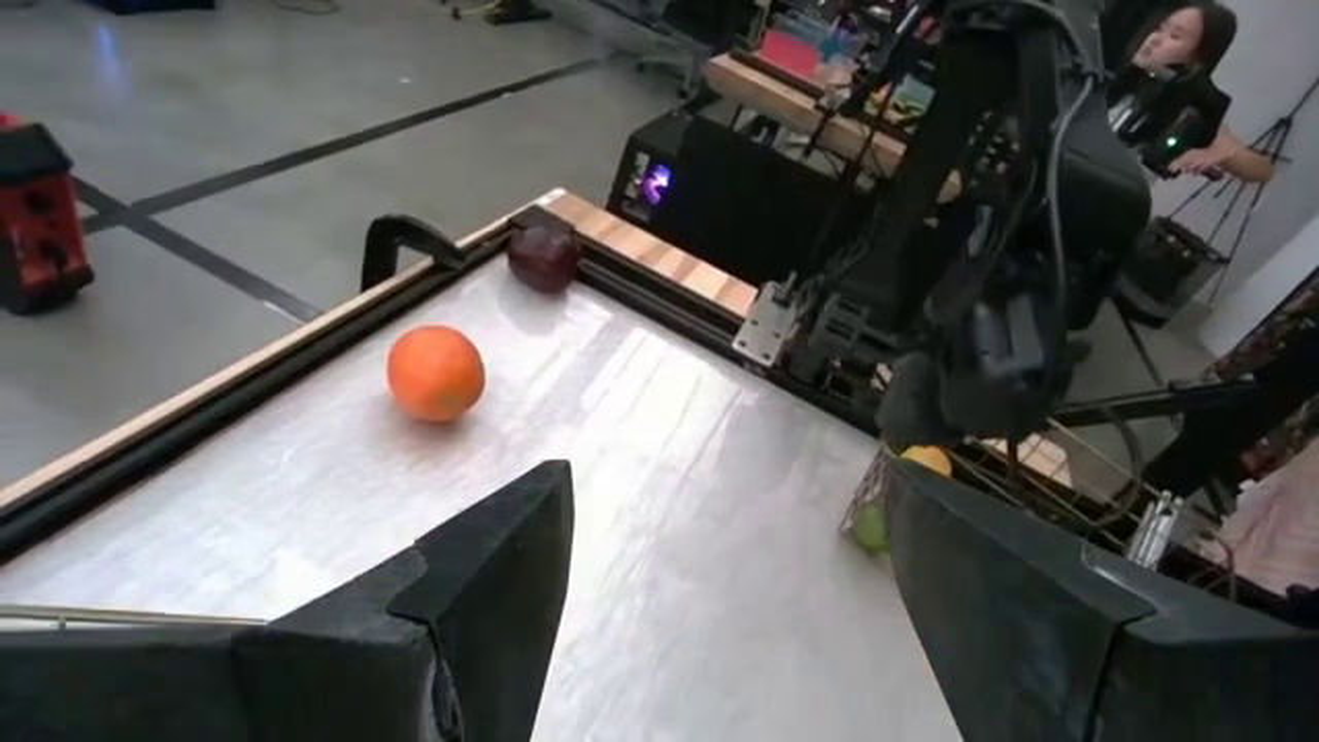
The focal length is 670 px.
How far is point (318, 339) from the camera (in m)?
0.54
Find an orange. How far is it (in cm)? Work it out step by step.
Location: (437, 369)
Opposite edges: (388, 374), (483, 374)
Apparent span = 483 - 388 = 95 px
Actual span ≈ 6.9 cm
Depth = focal length * actual span / apparent span = 670 * 6.9 / 95 = 48.7 cm
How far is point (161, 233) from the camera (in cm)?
180.6
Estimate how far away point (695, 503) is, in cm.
56.5
